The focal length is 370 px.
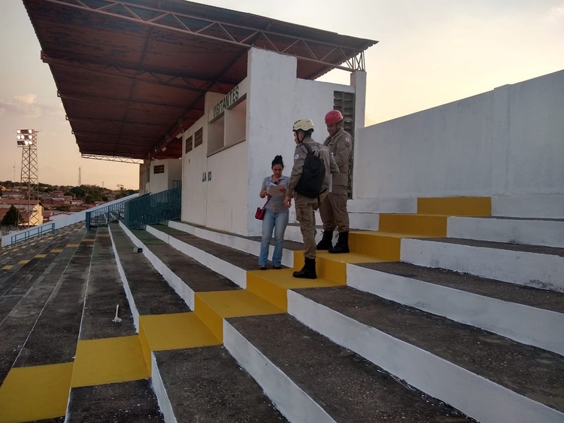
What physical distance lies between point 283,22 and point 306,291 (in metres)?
5.89

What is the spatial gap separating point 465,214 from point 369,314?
2.27 metres

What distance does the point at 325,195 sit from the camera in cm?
363

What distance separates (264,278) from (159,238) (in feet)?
23.5

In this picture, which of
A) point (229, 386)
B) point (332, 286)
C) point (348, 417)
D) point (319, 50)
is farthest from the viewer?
point (319, 50)

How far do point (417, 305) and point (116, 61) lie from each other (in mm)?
9253

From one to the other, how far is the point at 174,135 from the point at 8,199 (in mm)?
72271

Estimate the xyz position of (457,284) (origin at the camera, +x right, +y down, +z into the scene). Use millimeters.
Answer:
(1173, 490, 2443)

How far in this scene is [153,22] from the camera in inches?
264

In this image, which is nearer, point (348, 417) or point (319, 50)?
point (348, 417)

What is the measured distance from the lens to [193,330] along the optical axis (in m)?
3.34

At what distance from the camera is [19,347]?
420cm

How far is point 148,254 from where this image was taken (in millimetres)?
7492

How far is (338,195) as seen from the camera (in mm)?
4008

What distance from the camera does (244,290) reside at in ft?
13.2

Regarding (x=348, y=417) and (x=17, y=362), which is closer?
(x=348, y=417)

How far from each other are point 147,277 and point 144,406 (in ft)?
11.4

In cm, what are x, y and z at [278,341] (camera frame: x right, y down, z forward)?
(-2, 89, 251)

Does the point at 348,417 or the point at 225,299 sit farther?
the point at 225,299

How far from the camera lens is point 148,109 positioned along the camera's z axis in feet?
43.7

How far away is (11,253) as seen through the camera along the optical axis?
13664mm

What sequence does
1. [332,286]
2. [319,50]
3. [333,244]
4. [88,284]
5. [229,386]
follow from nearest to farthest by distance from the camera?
[229,386], [332,286], [333,244], [88,284], [319,50]

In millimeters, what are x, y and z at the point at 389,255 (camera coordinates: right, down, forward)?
(1060, 435, 3619)
